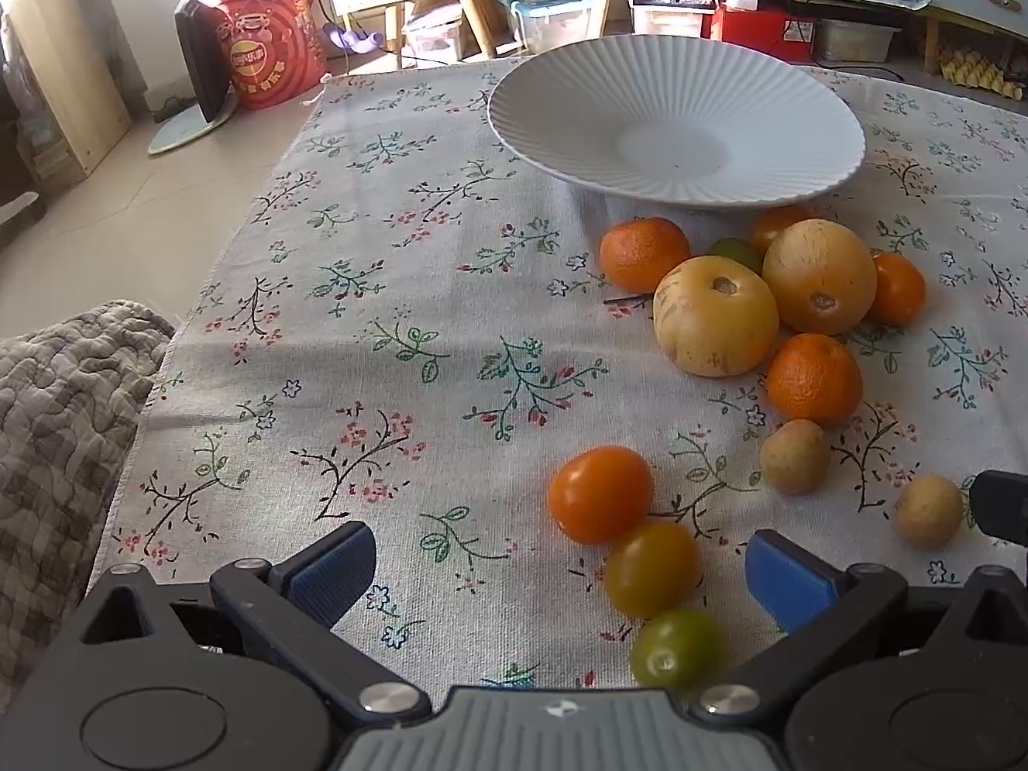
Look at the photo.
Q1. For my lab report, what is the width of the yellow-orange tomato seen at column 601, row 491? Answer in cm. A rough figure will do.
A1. Maybe 4 cm.

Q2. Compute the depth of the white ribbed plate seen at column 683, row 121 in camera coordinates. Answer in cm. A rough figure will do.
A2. Maybe 33 cm.

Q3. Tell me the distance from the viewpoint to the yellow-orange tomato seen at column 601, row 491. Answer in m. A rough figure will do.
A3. Depth: 0.18 m.

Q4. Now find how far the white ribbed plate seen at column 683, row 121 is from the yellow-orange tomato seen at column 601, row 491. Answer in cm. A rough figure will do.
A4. approx 26 cm

